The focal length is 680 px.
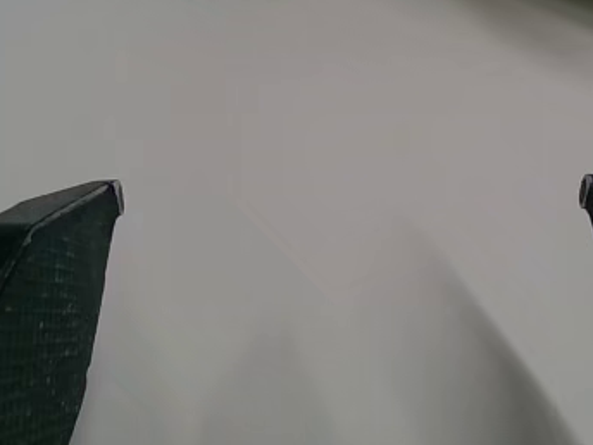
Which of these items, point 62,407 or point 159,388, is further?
point 159,388

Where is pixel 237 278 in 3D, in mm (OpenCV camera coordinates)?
(-12, 11, 143)

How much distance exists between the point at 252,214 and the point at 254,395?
0.158ft

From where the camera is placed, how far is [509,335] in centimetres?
12.9

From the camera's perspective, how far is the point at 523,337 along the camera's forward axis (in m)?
0.128

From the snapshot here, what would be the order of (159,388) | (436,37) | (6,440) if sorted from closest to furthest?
(6,440) < (159,388) < (436,37)

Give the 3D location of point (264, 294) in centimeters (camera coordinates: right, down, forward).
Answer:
(-0.6, 1.4, 14.0)

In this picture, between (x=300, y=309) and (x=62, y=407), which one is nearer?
(x=62, y=407)

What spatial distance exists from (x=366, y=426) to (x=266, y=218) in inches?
2.23

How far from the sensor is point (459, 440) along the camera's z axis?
11.4 centimetres

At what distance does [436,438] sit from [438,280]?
36 mm

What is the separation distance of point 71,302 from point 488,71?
16.3cm

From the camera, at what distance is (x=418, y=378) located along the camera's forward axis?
0.404ft

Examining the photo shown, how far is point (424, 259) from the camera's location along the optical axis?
5.73 inches

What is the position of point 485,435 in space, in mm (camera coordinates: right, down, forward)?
(31, 35, 114)

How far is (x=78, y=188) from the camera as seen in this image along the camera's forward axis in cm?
10.0

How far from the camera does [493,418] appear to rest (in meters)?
0.116

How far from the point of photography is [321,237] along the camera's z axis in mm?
152

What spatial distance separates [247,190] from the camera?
0.164m

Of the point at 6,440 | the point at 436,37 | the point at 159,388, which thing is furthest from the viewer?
the point at 436,37

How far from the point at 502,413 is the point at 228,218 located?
0.072 m
